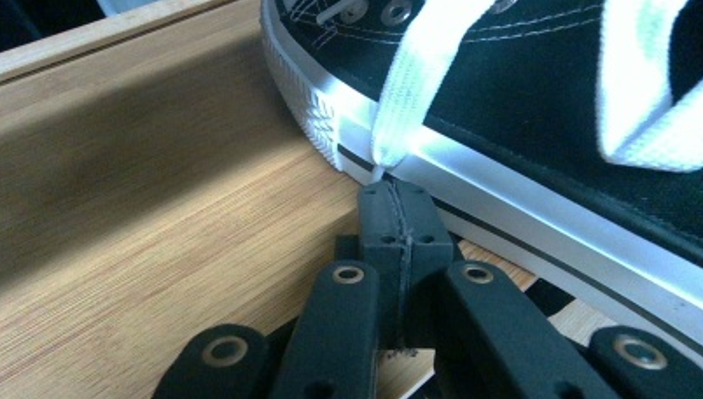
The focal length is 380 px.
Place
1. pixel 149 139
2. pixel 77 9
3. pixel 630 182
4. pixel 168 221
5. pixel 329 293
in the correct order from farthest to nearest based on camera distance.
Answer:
pixel 77 9
pixel 149 139
pixel 168 221
pixel 630 182
pixel 329 293

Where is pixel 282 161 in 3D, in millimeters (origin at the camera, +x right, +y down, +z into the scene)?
(-25, -14, 137)

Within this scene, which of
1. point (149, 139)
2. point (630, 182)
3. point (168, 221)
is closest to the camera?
point (630, 182)

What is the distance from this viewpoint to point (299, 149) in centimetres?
14.1

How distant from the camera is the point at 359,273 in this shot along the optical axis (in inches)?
2.80

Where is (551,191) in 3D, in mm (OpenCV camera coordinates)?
(49, -2, 93)

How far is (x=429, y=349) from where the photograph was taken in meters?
0.080

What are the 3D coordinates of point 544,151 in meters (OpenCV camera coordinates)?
(0.052, -0.013, 0.100)

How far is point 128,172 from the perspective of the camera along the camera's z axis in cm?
13.7

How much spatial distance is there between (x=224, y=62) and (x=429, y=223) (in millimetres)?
139

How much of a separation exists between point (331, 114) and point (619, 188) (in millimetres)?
82

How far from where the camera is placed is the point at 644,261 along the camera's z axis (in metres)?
0.075

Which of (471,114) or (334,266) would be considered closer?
(334,266)

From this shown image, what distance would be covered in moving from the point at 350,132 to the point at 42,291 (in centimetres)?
10.1

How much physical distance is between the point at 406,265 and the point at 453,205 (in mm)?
28

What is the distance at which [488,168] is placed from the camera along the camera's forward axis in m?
0.098

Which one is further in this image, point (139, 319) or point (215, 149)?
point (215, 149)

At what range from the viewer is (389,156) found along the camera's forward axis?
102 millimetres

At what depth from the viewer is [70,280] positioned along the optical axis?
0.111m

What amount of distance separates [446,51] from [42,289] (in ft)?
0.430

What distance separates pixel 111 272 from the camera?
0.112 meters

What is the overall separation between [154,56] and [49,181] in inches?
3.04
